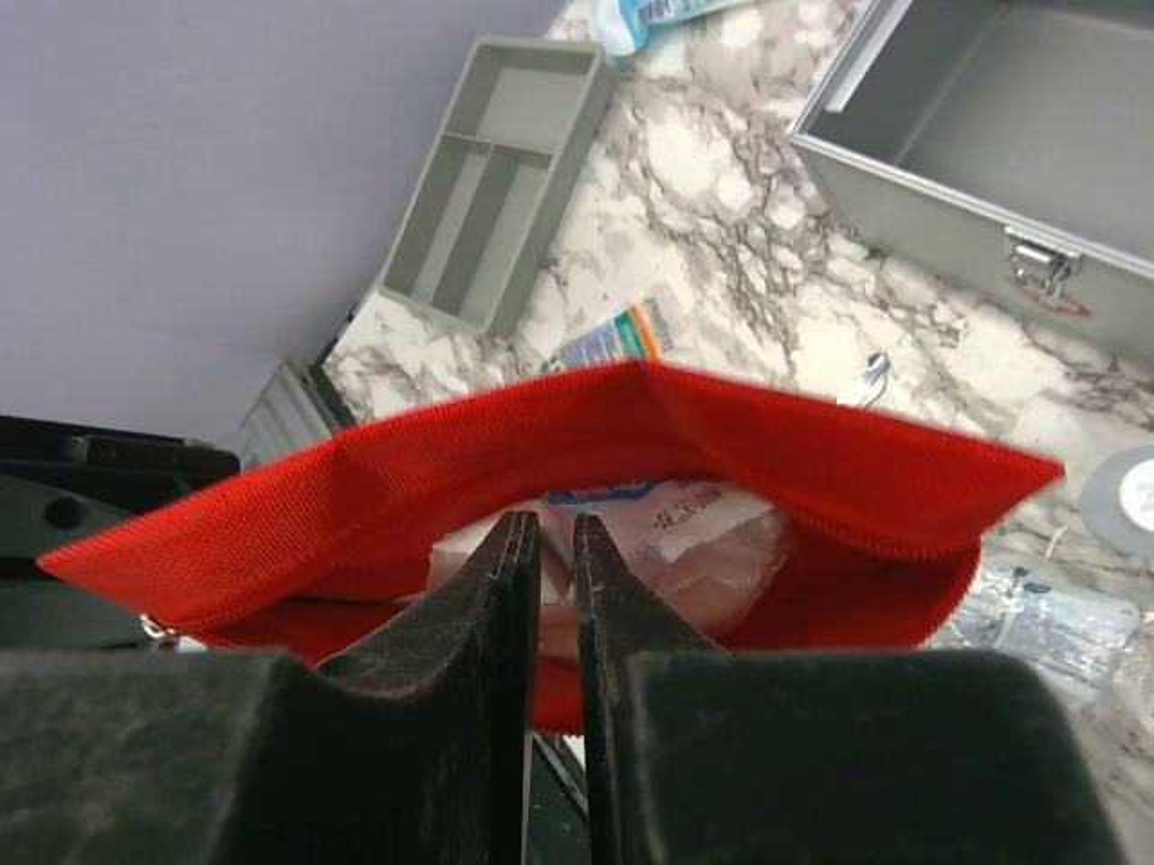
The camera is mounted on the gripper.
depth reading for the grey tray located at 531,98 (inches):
23
